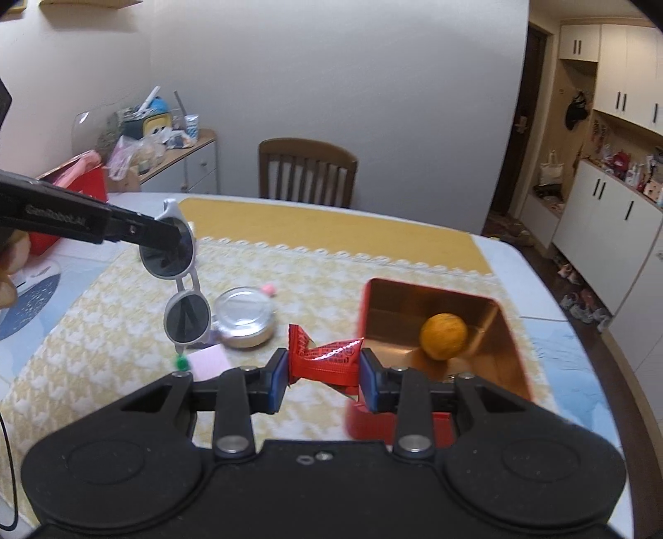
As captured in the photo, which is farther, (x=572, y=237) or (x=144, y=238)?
(x=572, y=237)

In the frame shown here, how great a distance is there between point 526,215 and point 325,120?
2484 millimetres

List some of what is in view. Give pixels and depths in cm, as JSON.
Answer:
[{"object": "orange ball", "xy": [444, 336], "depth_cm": 31.8}, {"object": "red packet", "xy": [325, 359], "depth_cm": 14.0}, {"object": "red box", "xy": [514, 353], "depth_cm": 29.8}, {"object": "tin", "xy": [245, 317], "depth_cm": 34.1}, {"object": "desk", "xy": [518, 265], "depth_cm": 57.4}]

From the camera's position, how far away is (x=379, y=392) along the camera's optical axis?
0.097 metres

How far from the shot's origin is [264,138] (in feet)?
3.960

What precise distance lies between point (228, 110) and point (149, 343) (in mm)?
1162

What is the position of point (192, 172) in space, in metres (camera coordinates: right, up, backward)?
(-0.504, 0.421, -1.041)

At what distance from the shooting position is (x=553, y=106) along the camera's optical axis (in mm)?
1978

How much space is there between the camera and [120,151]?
675mm

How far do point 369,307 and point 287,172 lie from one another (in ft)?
3.433

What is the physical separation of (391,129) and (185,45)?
0.992 meters

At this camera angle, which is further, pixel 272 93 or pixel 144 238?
pixel 272 93

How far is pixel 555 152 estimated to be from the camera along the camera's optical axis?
2.205 meters

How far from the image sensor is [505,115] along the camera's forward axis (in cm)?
103.9

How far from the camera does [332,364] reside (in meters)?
0.137

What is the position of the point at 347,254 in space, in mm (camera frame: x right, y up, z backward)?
(38, 50, -529)

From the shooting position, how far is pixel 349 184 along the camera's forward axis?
3.664 ft

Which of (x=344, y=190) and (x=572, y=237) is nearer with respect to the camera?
(x=344, y=190)
